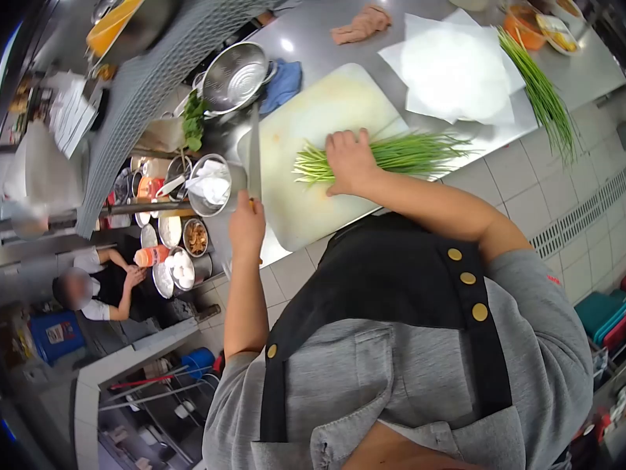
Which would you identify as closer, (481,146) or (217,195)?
(481,146)

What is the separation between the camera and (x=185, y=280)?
0.73 metres

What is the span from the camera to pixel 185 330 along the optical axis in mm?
1641

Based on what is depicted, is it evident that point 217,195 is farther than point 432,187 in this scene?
Yes

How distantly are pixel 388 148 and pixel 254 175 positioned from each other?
294 millimetres

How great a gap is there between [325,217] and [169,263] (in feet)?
1.98

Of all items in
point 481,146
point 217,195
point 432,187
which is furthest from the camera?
point 217,195

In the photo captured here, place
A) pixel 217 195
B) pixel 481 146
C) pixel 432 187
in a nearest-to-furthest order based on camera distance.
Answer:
pixel 432 187
pixel 481 146
pixel 217 195

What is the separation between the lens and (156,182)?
0.63 metres

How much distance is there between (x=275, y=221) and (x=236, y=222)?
0.14 metres

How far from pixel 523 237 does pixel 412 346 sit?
219mm

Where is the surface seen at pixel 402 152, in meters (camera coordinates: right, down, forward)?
(0.177, -0.165, 0.438)

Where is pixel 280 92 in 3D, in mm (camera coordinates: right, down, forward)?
(-88, -364, 535)

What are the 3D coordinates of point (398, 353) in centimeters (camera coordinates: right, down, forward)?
(7.0, 9.9, 17.3)

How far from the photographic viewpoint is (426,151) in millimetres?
437

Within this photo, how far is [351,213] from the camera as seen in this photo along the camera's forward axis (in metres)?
0.52

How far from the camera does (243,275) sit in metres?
0.42

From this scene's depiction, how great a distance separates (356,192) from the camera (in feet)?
1.36

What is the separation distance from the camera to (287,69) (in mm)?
520

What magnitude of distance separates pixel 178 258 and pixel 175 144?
0.38 meters

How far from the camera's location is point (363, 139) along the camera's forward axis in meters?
0.42

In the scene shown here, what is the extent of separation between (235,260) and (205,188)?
0.914 feet
